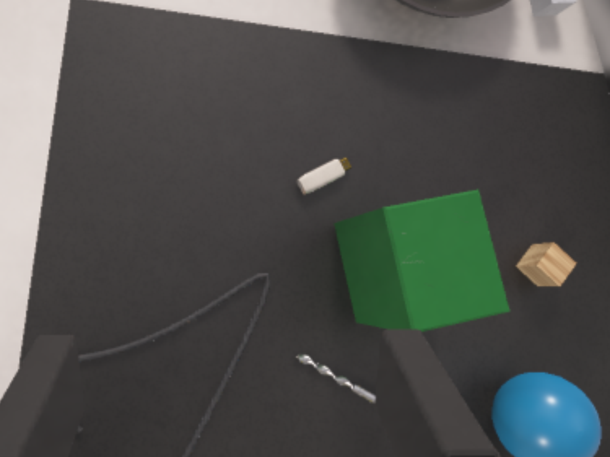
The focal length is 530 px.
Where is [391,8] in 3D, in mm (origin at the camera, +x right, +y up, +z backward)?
(61, 159, -394)

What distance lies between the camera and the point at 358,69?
38.0cm

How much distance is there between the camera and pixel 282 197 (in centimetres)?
35.5

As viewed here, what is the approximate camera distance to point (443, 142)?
39.2 cm

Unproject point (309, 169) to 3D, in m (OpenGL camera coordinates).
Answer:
(0.002, 0.040, -0.362)

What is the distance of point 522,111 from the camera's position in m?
0.41

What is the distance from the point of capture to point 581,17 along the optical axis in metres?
0.44

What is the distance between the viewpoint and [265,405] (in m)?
0.34

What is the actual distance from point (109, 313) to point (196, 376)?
0.07 m

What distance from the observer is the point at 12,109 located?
12.31 inches

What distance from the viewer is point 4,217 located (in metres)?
0.31

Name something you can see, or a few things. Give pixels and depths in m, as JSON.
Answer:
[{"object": "ball", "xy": [547, 422], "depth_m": 0.332}, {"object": "block", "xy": [422, 264], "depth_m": 0.290}, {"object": "plug", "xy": [322, 174], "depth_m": 0.356}]
